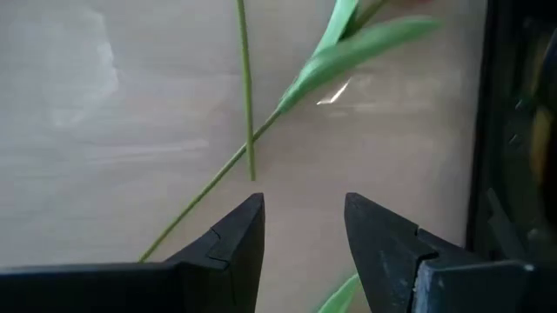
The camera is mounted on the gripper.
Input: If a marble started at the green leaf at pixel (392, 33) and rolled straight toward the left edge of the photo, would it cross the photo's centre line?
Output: Yes.
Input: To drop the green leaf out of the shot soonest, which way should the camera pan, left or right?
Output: Left.
